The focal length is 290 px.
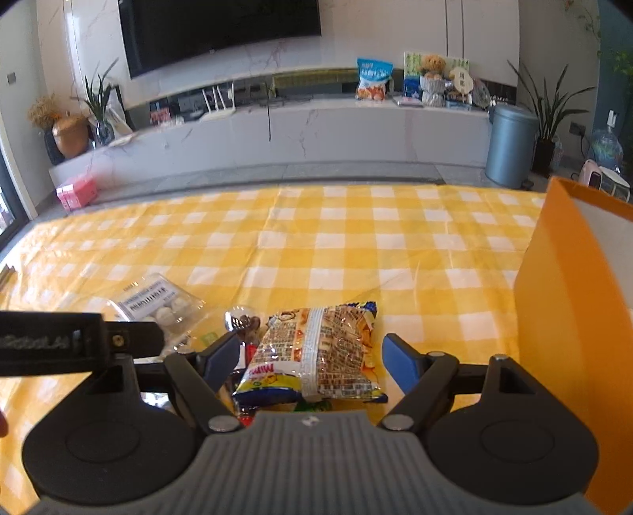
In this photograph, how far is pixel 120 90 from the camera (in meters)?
1.448

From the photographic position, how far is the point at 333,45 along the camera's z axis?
4.188 feet

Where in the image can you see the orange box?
(566, 337)

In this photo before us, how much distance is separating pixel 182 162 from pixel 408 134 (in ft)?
4.168

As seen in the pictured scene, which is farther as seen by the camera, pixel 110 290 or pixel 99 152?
pixel 99 152

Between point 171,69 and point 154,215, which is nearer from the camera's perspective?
point 154,215

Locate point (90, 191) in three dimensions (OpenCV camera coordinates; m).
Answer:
(-1.528, -0.522, 1.580)

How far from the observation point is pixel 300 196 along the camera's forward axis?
1.283 feet

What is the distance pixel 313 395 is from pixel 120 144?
1.974 metres

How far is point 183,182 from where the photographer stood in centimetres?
152.4

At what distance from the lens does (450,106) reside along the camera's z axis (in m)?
1.282

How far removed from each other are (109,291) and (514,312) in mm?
415

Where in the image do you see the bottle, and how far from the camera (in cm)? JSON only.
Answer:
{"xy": [241, 321], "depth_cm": 21.0}

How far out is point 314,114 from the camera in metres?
1.338

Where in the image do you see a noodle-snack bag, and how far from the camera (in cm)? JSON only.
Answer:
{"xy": [321, 353], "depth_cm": 15.8}

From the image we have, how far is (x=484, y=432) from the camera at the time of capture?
0.049 metres

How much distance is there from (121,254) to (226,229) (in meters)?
0.151

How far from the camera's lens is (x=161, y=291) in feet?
0.796

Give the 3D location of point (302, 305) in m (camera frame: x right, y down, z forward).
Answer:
(-0.009, 0.032, 0.248)

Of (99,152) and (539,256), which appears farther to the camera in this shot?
(99,152)

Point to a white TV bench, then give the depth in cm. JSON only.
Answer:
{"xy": [277, 135], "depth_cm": 142.4}
